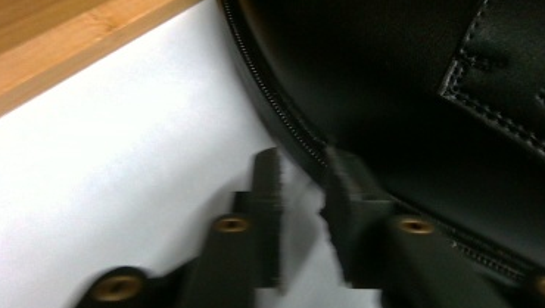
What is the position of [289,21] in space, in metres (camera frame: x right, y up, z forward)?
(0.006, 0.050, 0.120)

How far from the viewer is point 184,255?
114 millimetres

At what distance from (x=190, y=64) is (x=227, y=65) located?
0.057 feet

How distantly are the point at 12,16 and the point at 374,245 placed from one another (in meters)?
0.19

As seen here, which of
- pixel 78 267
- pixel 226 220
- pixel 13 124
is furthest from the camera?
pixel 13 124

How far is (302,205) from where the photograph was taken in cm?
11.2

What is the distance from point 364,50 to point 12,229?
5.66 inches

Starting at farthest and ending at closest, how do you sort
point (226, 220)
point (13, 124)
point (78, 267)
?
point (13, 124) > point (78, 267) > point (226, 220)

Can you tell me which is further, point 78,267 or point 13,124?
point 13,124

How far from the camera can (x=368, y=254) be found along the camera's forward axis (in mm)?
76

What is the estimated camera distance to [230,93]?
14.6 cm

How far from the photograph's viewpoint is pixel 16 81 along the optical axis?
0.13 m

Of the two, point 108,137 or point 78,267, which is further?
point 108,137

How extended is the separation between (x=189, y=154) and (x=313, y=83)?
57mm

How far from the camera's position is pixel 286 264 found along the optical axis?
4.52 inches

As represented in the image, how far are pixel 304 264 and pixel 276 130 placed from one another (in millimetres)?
50

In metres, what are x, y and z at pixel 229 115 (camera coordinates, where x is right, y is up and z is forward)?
(-0.019, 0.017, 0.140)

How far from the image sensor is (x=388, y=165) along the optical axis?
0.10m

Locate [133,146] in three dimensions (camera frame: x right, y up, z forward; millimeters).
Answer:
(-57, 3, 131)

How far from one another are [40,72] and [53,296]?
90mm

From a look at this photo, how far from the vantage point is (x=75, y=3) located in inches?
6.22

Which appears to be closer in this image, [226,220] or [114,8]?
[226,220]

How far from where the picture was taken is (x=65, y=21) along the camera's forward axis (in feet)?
0.50
